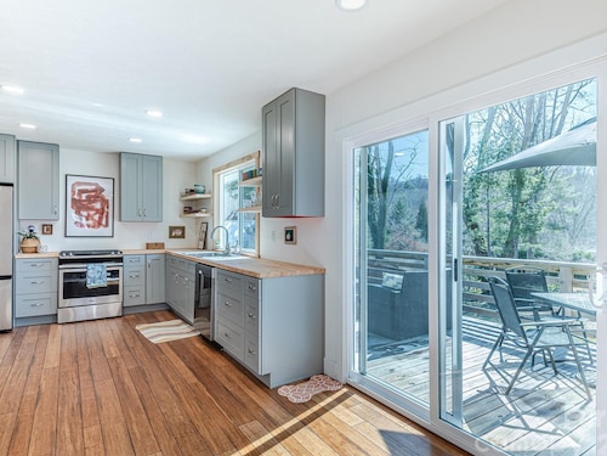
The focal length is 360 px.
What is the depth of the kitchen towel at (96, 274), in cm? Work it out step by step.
Edges: (96, 263), (96, 288)
True size: about 33.3 cm
Apparent size = 288 - 263 = 25 px
Distance = focal length * true size / apparent size = 360 * 33.3 / 25 = 479.5 cm
